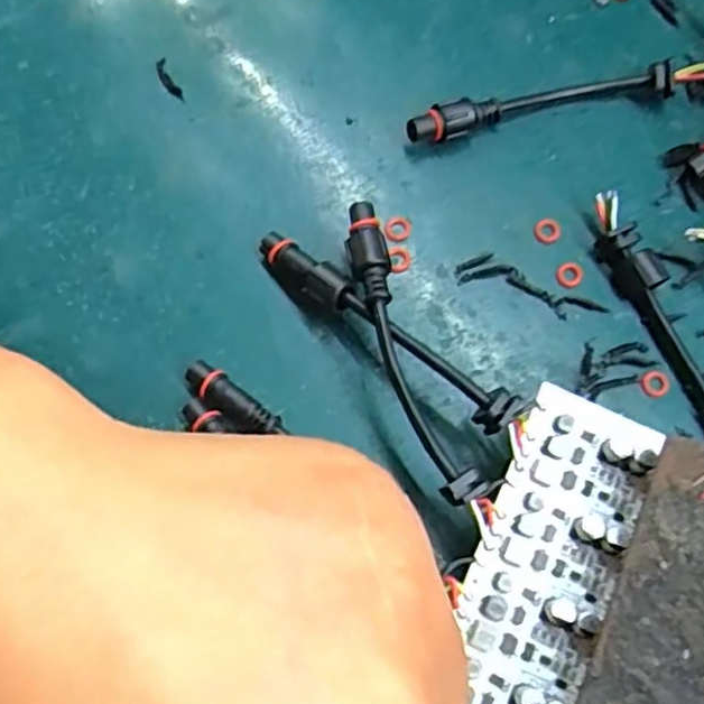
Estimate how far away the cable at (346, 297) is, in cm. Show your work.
Endpoints: (259, 243), (511, 420)
True span: about 9.5 cm
Apparent span = sqrt((511 - 259)^2 + (420 - 243)^2) = 308 px
Focal length: about 750 px
Depth = focal length * true span / apparent span = 750 * 9.5 / 308 = 23.1 cm
